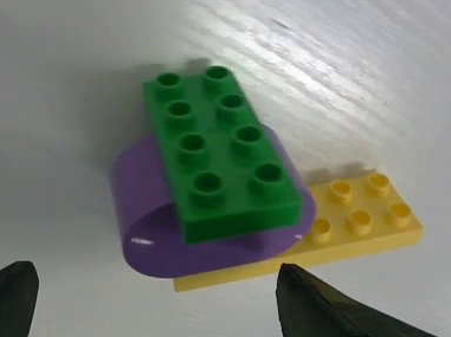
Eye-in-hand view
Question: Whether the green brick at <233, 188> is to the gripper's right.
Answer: Yes

